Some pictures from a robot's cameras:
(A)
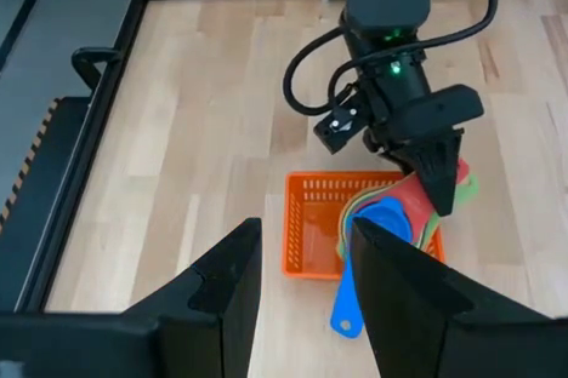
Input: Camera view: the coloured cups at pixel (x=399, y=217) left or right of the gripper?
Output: right
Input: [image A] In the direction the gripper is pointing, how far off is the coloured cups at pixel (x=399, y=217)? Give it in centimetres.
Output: approximately 20.1 cm
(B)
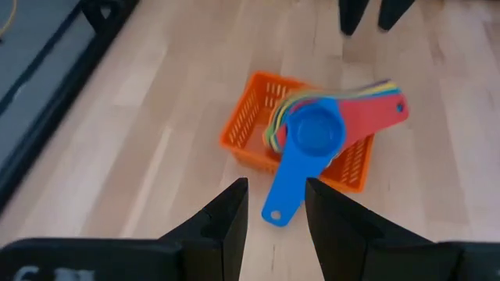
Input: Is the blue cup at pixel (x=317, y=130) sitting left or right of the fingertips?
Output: right
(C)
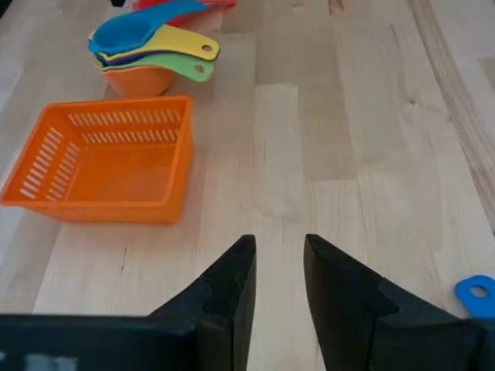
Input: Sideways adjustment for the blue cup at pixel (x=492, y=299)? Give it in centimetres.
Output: 15.7 cm right
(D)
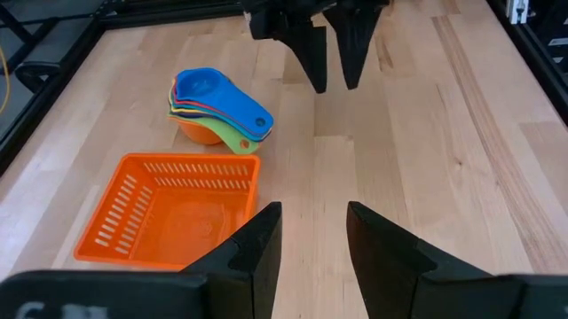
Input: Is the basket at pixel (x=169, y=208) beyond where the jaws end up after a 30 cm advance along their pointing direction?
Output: no
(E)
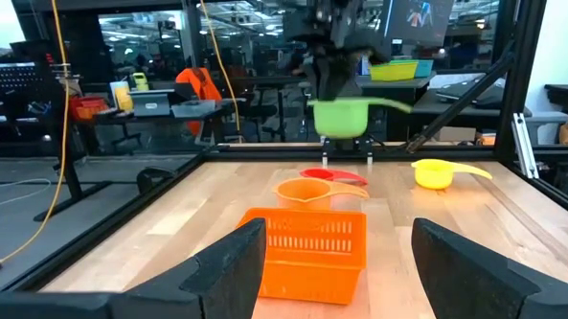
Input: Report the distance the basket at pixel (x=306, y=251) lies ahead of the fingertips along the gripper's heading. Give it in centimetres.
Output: approximately 25.3 cm
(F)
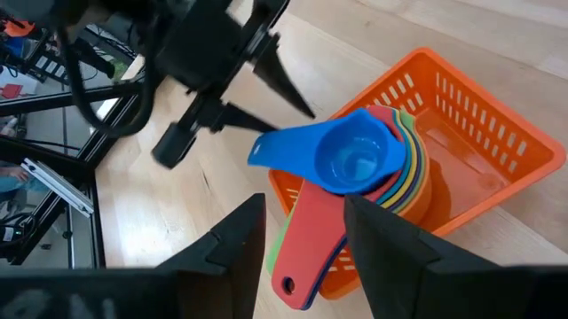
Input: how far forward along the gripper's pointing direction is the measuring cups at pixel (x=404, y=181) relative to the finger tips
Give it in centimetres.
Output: approximately 5.3 cm
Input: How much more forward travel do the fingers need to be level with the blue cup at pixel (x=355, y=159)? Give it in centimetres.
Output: approximately 7.7 cm
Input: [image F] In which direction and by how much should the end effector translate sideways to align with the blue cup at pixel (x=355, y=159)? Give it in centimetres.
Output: 3.5 cm right
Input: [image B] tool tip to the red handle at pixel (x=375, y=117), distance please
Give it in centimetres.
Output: approximately 18.8 cm
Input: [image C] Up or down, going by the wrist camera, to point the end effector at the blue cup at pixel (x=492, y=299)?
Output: down
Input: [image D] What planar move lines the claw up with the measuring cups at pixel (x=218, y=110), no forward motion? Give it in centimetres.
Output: 8.6 cm left, 0.2 cm up
